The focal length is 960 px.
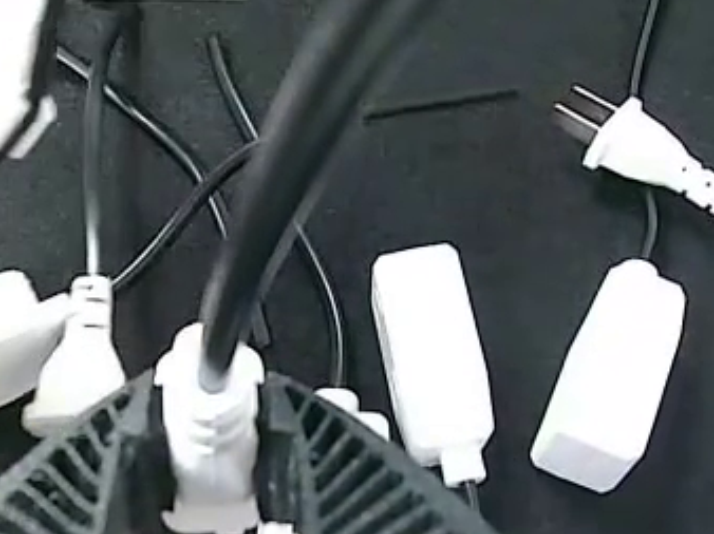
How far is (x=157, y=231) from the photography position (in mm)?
271

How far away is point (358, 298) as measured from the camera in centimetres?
26.0

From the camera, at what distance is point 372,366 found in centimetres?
25.1

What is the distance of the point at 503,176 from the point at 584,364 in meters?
0.07

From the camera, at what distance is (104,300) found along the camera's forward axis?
234mm

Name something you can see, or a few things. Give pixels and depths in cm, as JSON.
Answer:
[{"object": "white plug", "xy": [208, 463], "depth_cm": 12.3}]

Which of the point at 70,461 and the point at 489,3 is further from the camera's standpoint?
the point at 489,3

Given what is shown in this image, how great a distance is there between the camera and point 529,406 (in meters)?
0.24

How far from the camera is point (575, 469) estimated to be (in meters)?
0.23

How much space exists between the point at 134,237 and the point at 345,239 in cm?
6.0

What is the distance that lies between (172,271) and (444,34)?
115 millimetres

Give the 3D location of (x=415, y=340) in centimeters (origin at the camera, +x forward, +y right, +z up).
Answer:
(22.7, 1.4, -1.7)

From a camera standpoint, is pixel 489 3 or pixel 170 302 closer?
pixel 170 302

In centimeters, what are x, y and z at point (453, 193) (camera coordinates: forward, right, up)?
(27.7, 2.7, 2.1)

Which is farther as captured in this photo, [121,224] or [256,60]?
[256,60]

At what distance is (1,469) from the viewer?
0.24 m

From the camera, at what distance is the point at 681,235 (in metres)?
0.27

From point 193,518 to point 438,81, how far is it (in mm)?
194
